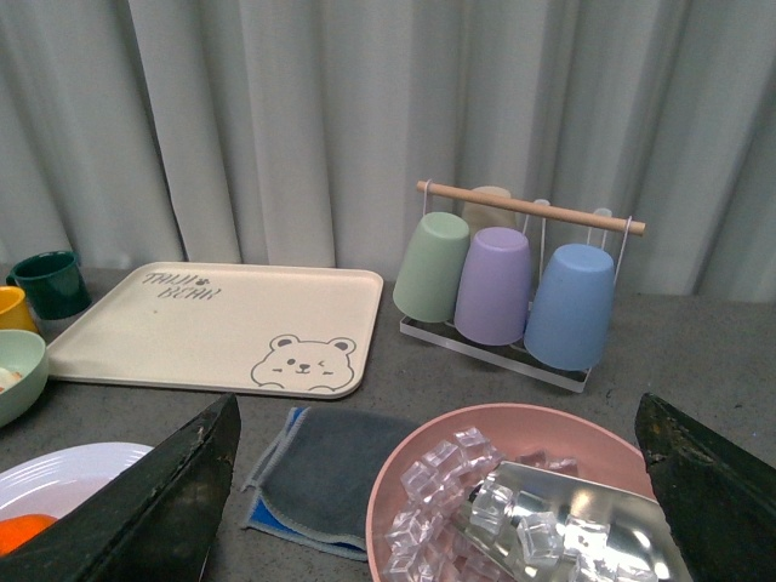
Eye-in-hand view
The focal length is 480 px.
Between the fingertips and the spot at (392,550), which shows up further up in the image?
In the image, the fingertips appear further up.
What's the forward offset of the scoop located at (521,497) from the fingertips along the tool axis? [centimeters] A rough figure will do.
13 cm ahead.
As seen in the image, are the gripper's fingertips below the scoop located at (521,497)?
No.
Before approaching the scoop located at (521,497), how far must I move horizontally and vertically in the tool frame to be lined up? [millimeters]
It's 78 mm right and 200 mm down in the gripper's frame.
